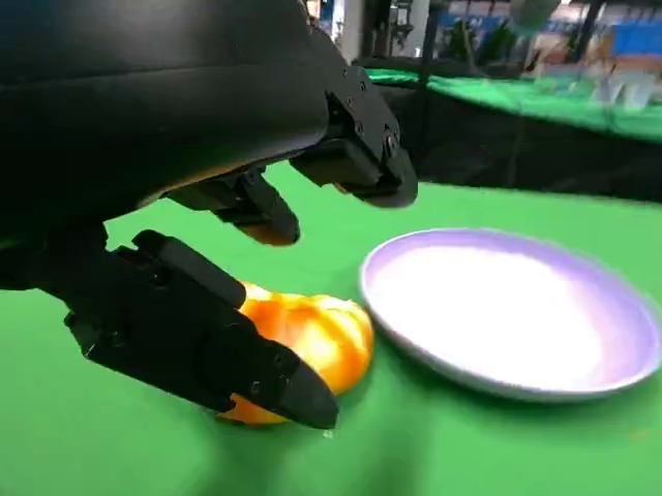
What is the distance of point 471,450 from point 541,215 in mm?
366

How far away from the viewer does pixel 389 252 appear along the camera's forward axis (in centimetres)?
33.2

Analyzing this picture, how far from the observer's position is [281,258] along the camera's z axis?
36.0 cm

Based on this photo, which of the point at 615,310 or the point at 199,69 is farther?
the point at 615,310

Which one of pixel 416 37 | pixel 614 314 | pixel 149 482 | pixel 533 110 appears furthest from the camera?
pixel 416 37

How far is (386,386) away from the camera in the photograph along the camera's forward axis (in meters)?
0.227

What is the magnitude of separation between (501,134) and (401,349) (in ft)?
2.739

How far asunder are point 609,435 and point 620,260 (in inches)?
9.28

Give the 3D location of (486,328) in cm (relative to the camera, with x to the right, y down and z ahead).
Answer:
(10.2, 5.4, 27.6)

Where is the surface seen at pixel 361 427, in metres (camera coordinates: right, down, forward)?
(0.012, 0.089, 0.202)

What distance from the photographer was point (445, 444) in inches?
7.66

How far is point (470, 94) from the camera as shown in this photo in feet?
3.050

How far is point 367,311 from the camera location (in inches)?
11.29

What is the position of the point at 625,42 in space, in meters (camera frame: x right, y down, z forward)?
(0.771, -0.555, 1.075)

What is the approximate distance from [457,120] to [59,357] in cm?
90.7

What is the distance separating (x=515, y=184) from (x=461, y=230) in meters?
0.700

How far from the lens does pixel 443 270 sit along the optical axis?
1.118 feet

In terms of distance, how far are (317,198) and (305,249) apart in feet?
0.456

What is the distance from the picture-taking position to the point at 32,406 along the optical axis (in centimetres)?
20.5

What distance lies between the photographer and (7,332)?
25.6cm

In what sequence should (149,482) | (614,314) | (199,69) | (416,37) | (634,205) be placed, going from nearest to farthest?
(199,69) < (149,482) < (614,314) < (634,205) < (416,37)

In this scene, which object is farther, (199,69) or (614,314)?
(614,314)
